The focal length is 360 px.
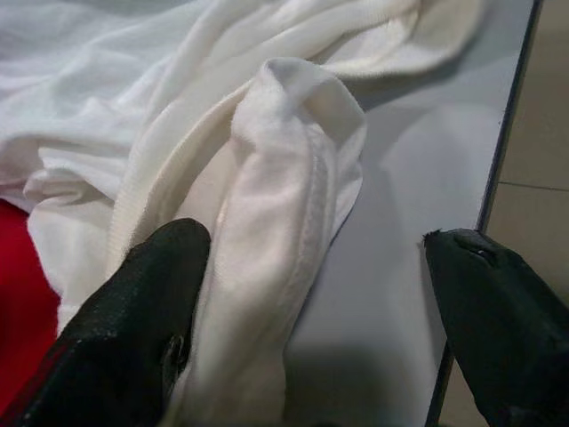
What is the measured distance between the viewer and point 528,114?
0.11 metres

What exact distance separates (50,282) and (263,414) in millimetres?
84

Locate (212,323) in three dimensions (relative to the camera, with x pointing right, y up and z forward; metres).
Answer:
(-0.016, -0.023, 0.078)

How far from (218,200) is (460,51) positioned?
97 mm

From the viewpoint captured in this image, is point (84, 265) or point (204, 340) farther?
point (84, 265)

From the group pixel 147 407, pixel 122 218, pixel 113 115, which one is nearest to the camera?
pixel 147 407

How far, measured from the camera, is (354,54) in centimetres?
13.1

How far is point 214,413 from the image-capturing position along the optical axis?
0.257 ft

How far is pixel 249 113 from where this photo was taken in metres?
0.08

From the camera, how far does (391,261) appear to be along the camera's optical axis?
0.355 ft

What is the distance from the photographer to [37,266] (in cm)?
12.6

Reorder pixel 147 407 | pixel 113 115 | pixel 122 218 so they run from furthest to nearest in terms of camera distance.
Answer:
pixel 113 115 → pixel 122 218 → pixel 147 407

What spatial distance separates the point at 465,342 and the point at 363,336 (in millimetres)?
31

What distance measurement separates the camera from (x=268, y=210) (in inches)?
3.18

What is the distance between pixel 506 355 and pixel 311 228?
0.05 meters

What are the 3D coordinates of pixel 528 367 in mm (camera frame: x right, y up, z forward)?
(40, -26, 60)

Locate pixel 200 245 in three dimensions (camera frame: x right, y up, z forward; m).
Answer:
(-0.021, -0.007, 0.088)

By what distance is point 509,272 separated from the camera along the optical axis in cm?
7.0

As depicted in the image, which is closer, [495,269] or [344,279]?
[495,269]

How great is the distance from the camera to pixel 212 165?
10.7 centimetres

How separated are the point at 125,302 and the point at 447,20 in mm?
134

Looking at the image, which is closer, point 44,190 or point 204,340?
point 204,340
